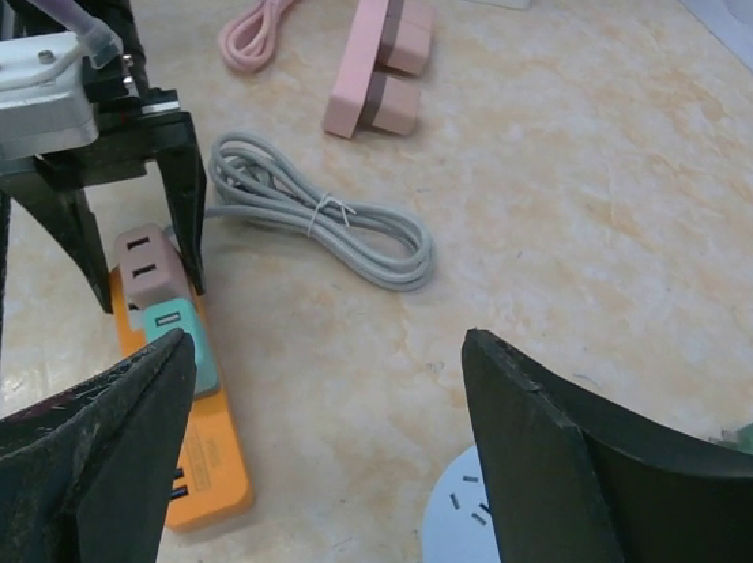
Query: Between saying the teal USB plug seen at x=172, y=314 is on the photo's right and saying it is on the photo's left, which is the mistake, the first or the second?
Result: the first
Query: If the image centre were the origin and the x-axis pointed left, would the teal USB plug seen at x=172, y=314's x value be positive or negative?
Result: positive
